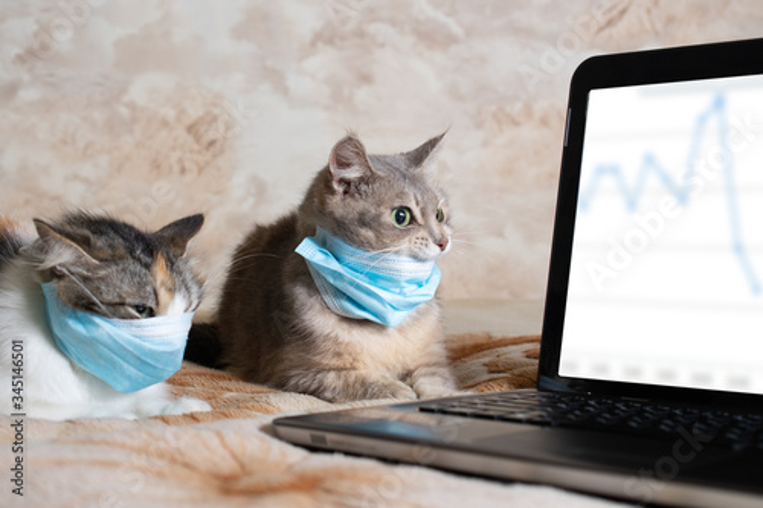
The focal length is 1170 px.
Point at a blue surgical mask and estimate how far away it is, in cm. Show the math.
Position in the image: (118, 344)
Endpoints: (48, 325), (182, 360)
Span in the image = √((182 - 48)² + (360 - 325)²) = 138 px
Real span ≈ 11.0 cm
Distance from the camera = focal length × real span / span in the image = 1170 × 11.0 / 138 = 93.3 cm
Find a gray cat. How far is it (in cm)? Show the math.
Position in the image: (321, 316)
Endpoints: (269, 383), (440, 136)
Span in the image = √((440 - 269)² + (383 - 136)²) = 300 px
Real span ≈ 28.4 cm
Distance from the camera = focal length × real span / span in the image = 1170 × 28.4 / 300 = 110.8 cm
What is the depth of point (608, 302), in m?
0.872
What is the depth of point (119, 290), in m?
0.927
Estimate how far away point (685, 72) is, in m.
0.869
